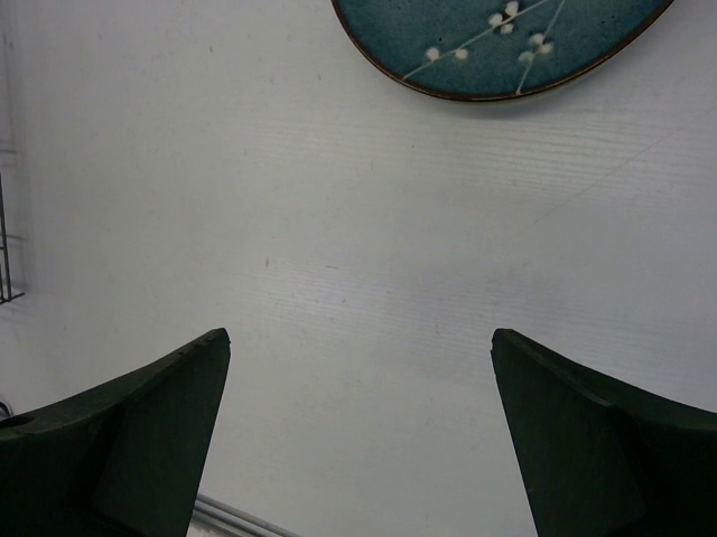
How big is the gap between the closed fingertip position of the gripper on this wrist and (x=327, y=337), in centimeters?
22.8

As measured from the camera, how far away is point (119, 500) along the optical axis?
83 mm

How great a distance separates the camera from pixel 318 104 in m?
0.340

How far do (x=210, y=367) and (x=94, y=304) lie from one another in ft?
1.412

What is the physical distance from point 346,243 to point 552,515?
0.875 ft

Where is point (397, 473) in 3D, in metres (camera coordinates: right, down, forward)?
(0.028, 0.170, 0.369)

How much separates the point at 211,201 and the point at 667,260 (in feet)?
1.156

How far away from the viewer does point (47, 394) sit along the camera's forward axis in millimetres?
543

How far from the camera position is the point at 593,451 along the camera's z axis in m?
0.084

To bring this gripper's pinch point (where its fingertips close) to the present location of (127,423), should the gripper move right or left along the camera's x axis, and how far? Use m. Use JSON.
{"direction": "left", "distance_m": 0.044}

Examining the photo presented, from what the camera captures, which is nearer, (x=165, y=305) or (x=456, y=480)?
(x=456, y=480)

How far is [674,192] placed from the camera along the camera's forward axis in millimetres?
261

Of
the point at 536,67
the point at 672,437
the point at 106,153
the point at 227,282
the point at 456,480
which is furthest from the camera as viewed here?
the point at 106,153

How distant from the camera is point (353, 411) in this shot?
375 millimetres

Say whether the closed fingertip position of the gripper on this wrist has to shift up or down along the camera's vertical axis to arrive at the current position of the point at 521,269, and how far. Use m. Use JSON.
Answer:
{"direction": "up", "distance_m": 0.025}

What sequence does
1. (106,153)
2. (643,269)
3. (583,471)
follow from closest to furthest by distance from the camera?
1. (583,471)
2. (643,269)
3. (106,153)

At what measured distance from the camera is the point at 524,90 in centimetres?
23.7

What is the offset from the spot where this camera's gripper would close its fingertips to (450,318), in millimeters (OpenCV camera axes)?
(67, 12, 179)

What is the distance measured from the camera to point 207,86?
1.233 ft

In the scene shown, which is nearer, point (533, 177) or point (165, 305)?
point (533, 177)

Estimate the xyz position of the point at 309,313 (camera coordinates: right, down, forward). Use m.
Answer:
(-0.046, 0.036, 0.375)

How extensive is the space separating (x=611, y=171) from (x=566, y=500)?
0.775ft

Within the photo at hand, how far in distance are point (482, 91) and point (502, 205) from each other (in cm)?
8.3

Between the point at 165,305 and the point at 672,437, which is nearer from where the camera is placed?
the point at 672,437

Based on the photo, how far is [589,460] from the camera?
0.282ft

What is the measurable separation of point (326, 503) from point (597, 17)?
0.420m

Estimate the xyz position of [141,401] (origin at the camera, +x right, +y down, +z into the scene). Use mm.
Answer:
(-46, 27, 91)
